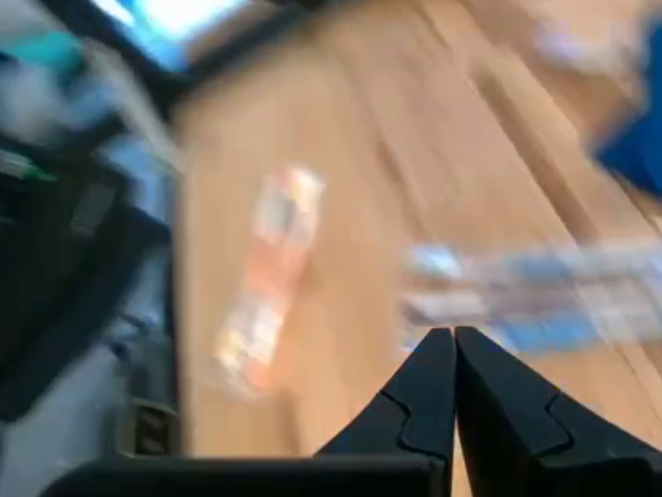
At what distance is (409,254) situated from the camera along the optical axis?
1.251 ft

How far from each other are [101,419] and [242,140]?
4.753 ft

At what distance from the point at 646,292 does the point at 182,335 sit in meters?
0.365

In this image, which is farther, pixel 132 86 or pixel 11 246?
pixel 11 246

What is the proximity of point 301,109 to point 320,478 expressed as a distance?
53.9 centimetres

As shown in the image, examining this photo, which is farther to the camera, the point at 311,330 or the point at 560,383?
the point at 311,330

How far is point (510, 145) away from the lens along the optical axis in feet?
1.262

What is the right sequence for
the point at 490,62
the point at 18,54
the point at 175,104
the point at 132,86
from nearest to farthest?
the point at 490,62, the point at 132,86, the point at 175,104, the point at 18,54

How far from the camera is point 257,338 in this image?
0.412 m

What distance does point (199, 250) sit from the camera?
20.15 inches

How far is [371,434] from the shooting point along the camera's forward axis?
0.203 ft

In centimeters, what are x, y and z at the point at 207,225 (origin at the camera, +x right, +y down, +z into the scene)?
(-11.7, -2.2, 52.7)

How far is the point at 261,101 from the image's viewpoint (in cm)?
59.4

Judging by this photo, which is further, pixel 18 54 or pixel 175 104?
pixel 18 54

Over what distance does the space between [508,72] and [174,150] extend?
1.254 ft

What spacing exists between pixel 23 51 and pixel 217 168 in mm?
3281

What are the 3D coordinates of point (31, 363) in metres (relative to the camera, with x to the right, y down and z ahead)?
(-0.601, 0.236, 1.144)

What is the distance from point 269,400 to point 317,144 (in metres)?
0.246

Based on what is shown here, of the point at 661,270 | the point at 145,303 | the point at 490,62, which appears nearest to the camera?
the point at 661,270

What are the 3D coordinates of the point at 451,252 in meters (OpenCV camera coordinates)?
(0.087, 0.003, 0.363)

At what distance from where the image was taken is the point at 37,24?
10.579 feet

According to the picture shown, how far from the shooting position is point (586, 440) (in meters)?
0.056

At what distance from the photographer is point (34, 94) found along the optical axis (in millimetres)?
1107
